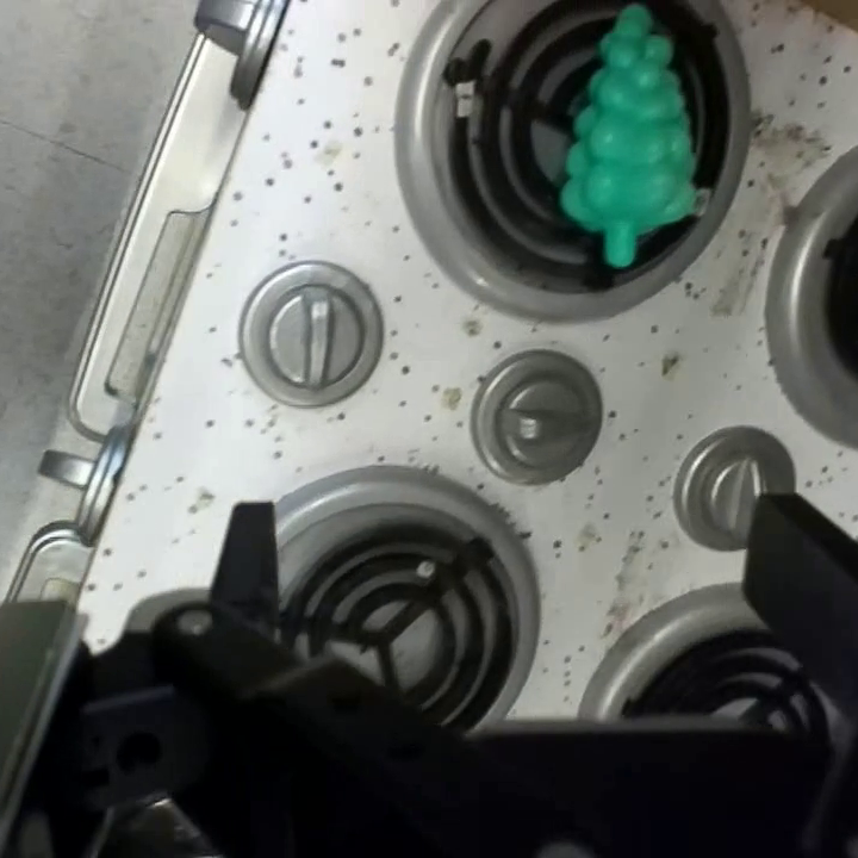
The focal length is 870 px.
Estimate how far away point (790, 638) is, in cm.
14.7
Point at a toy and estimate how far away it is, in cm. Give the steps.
Pixel: (634, 137)
Edges: (569, 145), (692, 127)
Size in pixels = sqrt((692 - 569)**2 + (145 - 127)**2) = 124 px
Physical size ~ 4.0 cm
Distance = focal length * physical size / size in pixels = 870 * 4.0 / 124 = 28.1 cm
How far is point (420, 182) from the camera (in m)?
0.313
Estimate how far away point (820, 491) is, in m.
0.385
